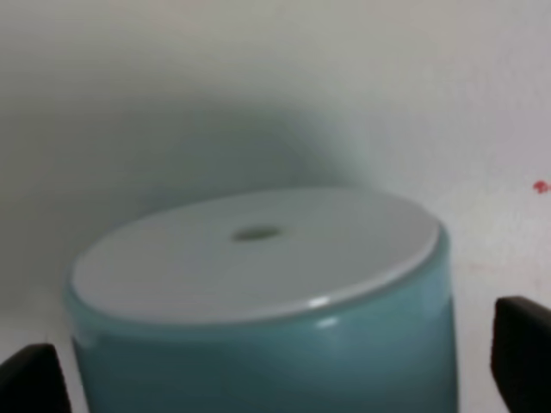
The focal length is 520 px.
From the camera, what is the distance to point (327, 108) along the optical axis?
0.136m

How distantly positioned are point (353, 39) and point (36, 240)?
0.313 feet

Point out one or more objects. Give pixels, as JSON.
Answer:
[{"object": "sharpener", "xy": [258, 283]}]

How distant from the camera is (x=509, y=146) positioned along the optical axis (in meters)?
0.143

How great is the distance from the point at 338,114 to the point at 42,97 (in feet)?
0.240

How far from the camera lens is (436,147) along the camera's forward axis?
142 mm

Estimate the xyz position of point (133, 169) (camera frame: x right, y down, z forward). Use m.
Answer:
(-0.038, -0.011, 0.136)

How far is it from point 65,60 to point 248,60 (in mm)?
43

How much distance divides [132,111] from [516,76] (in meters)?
0.101

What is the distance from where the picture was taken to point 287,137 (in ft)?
0.453

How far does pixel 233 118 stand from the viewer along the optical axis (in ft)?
0.443

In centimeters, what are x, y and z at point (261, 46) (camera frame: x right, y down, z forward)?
(-0.5, -4.0, 12.9)

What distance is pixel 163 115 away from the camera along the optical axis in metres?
0.133

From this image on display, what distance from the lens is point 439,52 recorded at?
13.4 cm

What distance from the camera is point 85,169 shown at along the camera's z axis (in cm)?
13.5
